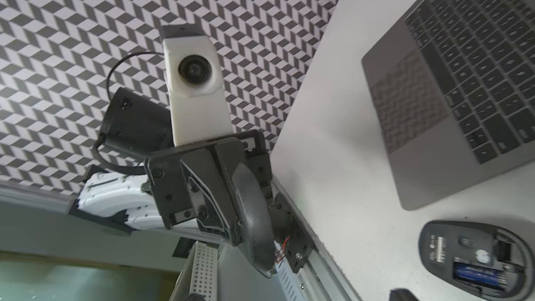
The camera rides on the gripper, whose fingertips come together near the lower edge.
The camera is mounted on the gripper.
[request] Forward gap along the tool axis between gripper tips and the battery?
[reply] about 7.7 cm
[request] Which way to the battery from the tool tip, left or right?
[reply] right
[request] Depth of the wireless mouse receiver from the viewer?
[reply] about 20.3 cm
[request] Which way should I jog the tool to line it up with the wireless mouse receiver, left or right?
[reply] right
